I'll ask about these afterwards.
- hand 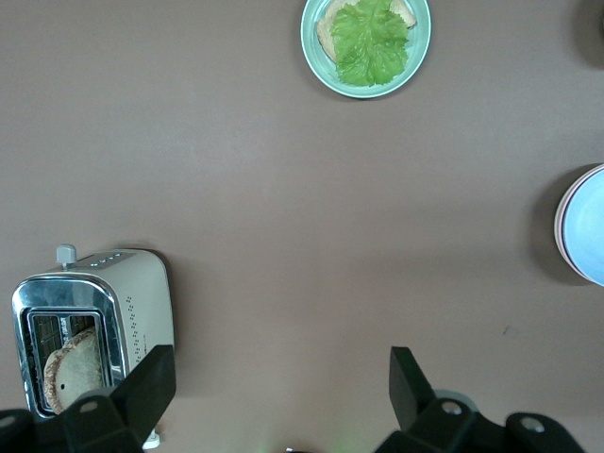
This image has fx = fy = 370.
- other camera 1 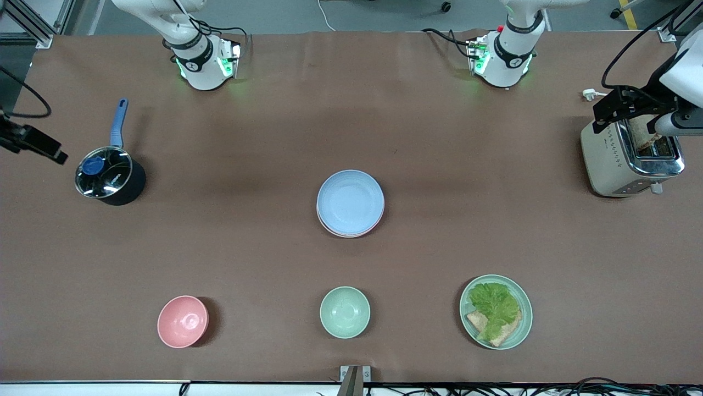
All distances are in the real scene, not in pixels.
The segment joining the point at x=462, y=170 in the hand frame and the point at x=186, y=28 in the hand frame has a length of 20 in.
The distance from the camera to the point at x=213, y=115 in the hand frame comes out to 24 in.
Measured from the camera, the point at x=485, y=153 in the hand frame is 24 in away.
